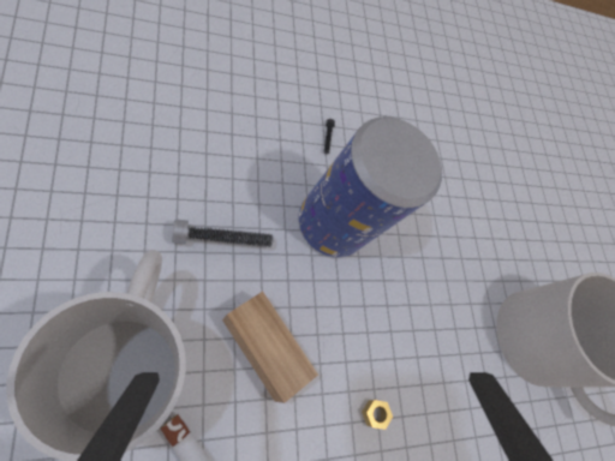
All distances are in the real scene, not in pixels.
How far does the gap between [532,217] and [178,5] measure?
0.431 meters

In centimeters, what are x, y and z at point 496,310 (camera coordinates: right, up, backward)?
(18.3, -7.7, -39.6)

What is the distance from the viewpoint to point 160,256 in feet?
0.822

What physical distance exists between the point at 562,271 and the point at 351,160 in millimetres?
321

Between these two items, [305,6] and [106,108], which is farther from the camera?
[305,6]

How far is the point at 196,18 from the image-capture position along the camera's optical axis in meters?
0.401

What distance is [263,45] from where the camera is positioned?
0.416 metres

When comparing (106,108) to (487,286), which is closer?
(106,108)

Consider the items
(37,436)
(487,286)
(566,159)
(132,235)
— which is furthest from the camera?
(566,159)

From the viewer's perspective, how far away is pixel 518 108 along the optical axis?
511mm

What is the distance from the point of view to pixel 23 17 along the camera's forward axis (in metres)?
0.344

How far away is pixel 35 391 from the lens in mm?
214

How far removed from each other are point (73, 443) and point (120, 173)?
0.196 metres

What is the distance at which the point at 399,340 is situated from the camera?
0.353 meters

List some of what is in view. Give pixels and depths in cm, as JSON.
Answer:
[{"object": "block", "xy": [270, 347], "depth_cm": 28.9}, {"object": "nut", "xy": [383, 418], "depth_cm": 32.0}, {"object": "bolt", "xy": [218, 235], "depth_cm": 32.1}, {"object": "mug", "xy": [95, 365], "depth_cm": 27.2}, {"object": "battery", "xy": [183, 439], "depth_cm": 26.5}, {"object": "can", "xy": [370, 186], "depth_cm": 25.0}]

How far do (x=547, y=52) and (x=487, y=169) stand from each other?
25.5 cm

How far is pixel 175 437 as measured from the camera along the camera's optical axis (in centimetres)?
26.4

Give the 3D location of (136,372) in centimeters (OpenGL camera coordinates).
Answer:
(-11.6, -9.7, -27.8)
